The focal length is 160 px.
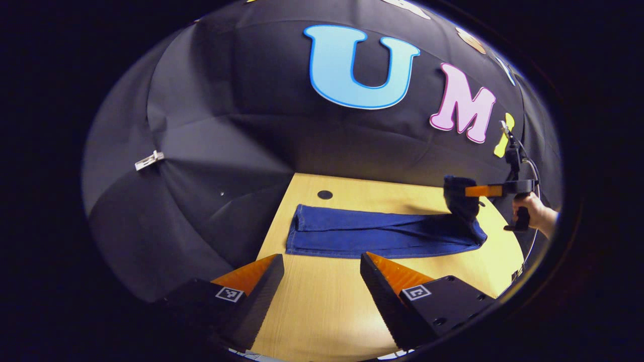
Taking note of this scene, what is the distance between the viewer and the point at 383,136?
1.516ft

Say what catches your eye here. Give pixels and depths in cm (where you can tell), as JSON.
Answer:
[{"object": "pale wooden tabletop", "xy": [322, 311]}, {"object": "blue denim jeans", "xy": [372, 235], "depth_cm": 40.4}]

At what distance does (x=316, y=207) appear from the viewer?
0.51 meters

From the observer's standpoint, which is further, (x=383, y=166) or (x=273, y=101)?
(x=383, y=166)

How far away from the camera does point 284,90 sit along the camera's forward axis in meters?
0.36

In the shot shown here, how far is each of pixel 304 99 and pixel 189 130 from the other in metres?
0.37

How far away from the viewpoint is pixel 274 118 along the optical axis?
44.1 centimetres

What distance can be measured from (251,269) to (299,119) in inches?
17.76

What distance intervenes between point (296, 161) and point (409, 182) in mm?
495

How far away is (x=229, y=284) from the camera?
0.07 m

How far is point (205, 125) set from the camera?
383mm

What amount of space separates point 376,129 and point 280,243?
0.46m

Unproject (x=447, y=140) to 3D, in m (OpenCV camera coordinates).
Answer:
(0.452, -0.178, 0.426)

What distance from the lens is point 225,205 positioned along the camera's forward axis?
1.739 feet

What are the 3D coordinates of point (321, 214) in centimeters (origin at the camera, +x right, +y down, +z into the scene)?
(0.0, 10.7, 47.5)

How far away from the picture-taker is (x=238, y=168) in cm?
52.1

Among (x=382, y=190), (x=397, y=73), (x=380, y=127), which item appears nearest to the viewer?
(x=397, y=73)
